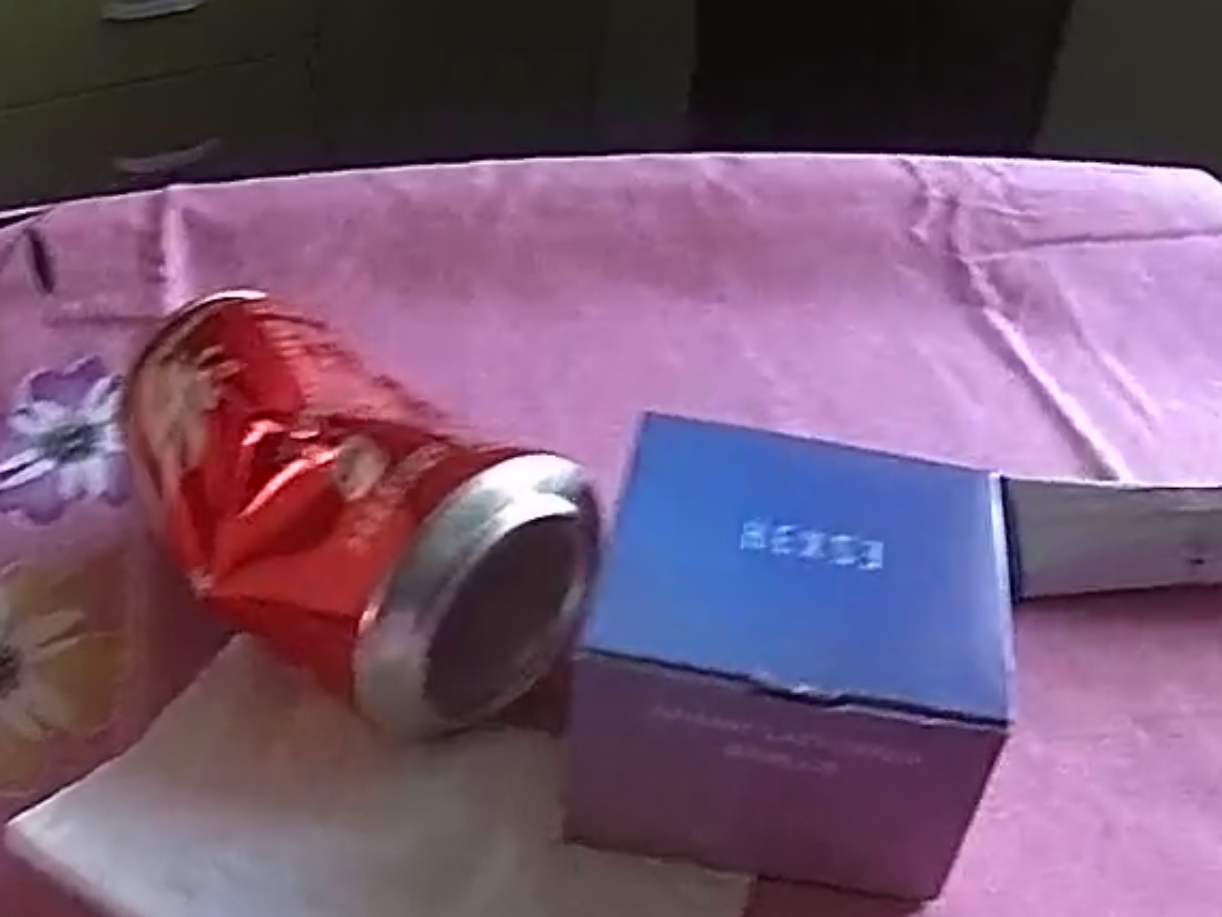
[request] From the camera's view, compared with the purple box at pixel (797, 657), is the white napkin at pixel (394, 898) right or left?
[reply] Left
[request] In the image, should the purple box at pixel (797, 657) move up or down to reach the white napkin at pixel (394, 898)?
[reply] Down
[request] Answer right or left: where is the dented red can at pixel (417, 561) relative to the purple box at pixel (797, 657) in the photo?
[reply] Left
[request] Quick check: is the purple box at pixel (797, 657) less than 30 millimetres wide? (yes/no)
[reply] No
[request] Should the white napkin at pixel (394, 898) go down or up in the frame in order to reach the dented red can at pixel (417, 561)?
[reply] Up
